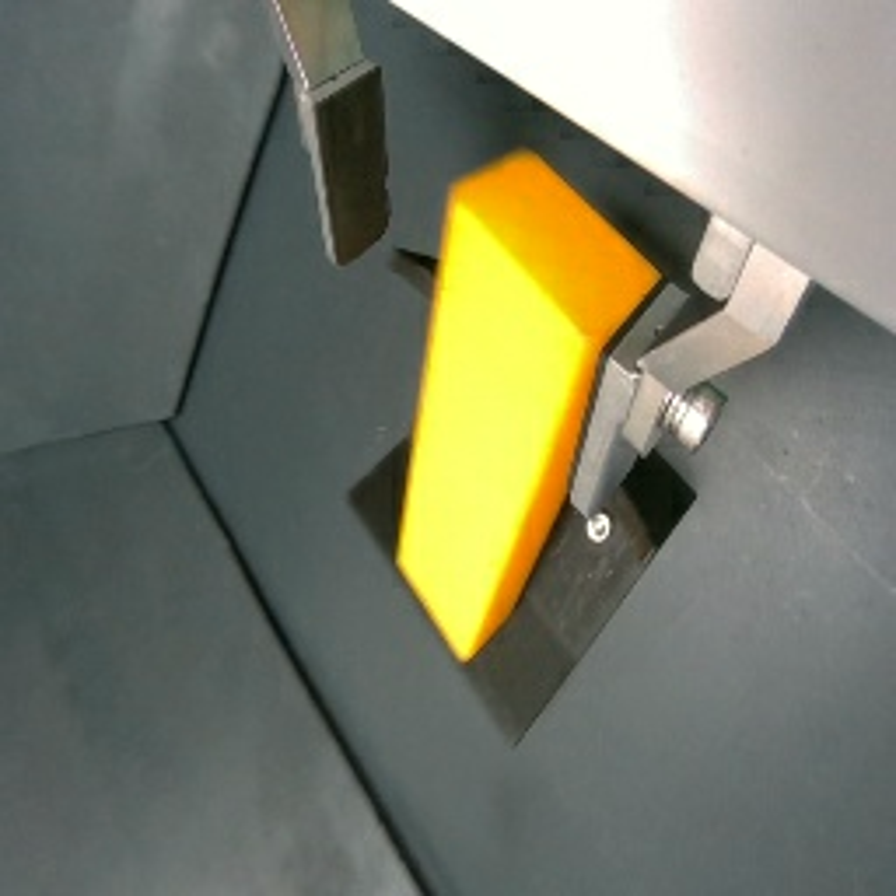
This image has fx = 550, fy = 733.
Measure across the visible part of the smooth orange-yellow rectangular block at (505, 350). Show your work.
True size ≈ 14.8 cm
Edges: (408, 579), (573, 192)
Size in pixels = √((573 - 408)² + (579 - 192)²) = 421 px
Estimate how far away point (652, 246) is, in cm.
22.2
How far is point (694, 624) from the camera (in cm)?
22.4
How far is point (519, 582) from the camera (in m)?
0.222
